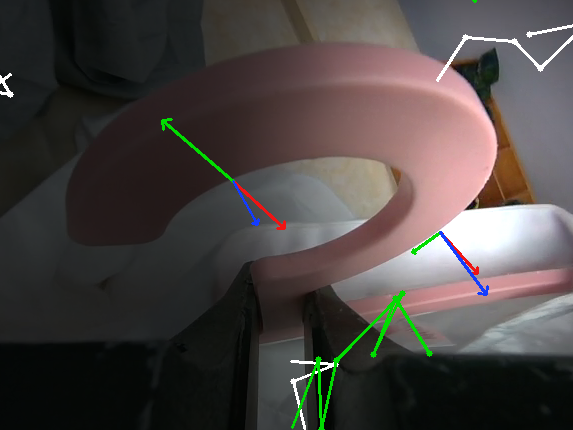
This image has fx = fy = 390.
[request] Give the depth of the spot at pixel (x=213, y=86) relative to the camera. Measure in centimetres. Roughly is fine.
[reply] 6 cm.
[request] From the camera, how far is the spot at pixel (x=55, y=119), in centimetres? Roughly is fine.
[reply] 40 cm.
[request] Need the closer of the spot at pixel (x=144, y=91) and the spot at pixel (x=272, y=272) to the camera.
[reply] The spot at pixel (x=272, y=272).
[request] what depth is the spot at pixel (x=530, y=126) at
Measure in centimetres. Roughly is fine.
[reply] 67 cm.
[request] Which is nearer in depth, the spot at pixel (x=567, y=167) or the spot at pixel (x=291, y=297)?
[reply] The spot at pixel (x=291, y=297).
